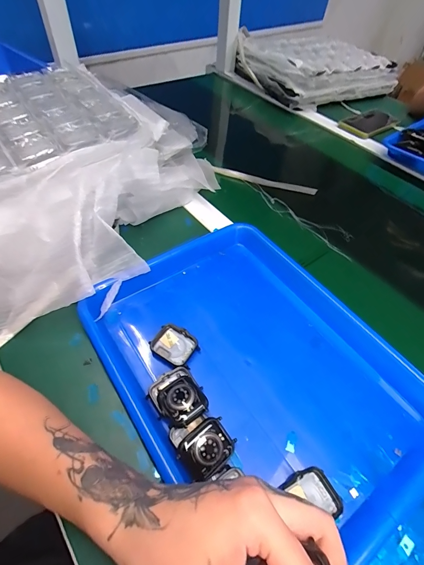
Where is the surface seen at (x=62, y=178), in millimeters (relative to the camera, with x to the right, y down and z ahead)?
(-171, -119, 352)

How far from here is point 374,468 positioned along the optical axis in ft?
0.893

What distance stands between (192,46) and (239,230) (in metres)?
1.430

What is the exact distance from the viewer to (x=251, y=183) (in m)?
0.551

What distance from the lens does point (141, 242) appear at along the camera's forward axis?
0.450 m

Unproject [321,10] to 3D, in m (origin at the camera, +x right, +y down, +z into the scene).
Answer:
(0.543, -1.347, 1.522)

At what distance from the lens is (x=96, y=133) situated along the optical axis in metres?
0.398

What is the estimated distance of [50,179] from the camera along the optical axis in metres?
0.346

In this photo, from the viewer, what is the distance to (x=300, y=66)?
68.7 centimetres

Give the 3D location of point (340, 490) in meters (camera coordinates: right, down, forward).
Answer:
(0.109, 0.177, 0.262)

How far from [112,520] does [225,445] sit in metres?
0.113

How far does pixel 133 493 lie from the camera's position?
18.9 centimetres

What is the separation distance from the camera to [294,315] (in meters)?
0.370

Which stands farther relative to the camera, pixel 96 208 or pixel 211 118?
pixel 211 118

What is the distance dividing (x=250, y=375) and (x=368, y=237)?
717 millimetres

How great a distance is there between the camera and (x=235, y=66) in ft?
2.693

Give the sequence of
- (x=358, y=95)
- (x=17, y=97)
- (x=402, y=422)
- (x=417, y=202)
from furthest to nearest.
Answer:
(x=358, y=95)
(x=417, y=202)
(x=17, y=97)
(x=402, y=422)

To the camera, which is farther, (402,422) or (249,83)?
(249,83)

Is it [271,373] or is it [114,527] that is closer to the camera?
[114,527]

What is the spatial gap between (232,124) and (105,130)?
66.3cm

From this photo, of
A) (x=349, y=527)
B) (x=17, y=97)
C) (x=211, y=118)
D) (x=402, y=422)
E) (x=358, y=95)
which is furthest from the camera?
(x=211, y=118)

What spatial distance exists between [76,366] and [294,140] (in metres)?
0.722

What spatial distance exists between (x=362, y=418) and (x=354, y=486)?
0.061 meters
